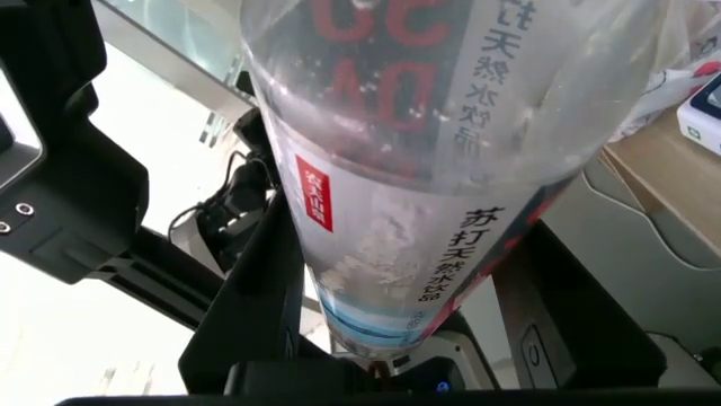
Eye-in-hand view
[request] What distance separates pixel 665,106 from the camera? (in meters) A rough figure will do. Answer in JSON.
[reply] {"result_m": 0.50}
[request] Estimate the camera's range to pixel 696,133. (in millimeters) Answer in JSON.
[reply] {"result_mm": 448}
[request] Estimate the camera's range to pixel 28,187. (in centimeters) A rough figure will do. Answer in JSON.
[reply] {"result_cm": 18}
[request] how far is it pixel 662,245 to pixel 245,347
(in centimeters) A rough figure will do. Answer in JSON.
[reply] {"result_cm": 135}
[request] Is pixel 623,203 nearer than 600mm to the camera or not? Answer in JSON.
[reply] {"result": false}
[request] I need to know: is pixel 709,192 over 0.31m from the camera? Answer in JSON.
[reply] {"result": true}
